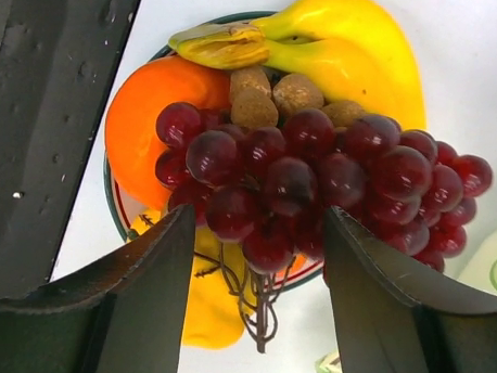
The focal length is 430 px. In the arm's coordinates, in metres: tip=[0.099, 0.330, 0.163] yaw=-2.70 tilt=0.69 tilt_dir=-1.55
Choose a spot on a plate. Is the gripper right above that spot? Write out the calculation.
Plate: at (123, 205)
Spot straight below the gripper: (248, 201)
Gap right in the picture ≈ -0.043 m
Gap up in the picture ≈ -0.043 m
Picture right, in the arm's axes = (cos(yaw), sin(yaw)) = (cos(-2.70), sin(-2.70)) = (-0.904, -0.427)
Picture up, in the arm's axes = (-sin(yaw), cos(yaw)) = (0.427, -0.904)
Move = gap right × picture right + gap up × picture up = -0.043 × (-0.904, -0.427) + (-0.043) × (0.427, -0.904) = (0.021, 0.057) m
Target = tip + move = (0.099, 0.330) + (0.021, 0.057) = (0.120, 0.387) m
Length of the move = √(0.021² + 0.057²) = 0.061 m
Lined up (within 0.02 m)? 0.061 ≥ 0.02, so no
